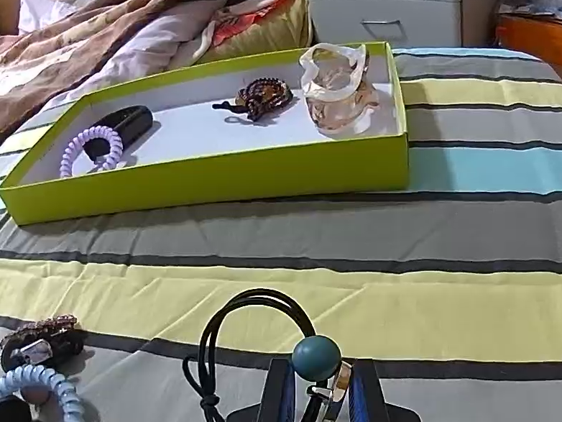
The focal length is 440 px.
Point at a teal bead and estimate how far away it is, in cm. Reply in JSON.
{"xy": [314, 356], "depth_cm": 11.4}
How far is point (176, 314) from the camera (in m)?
0.194
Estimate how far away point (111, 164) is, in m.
0.279
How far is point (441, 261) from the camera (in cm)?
19.2
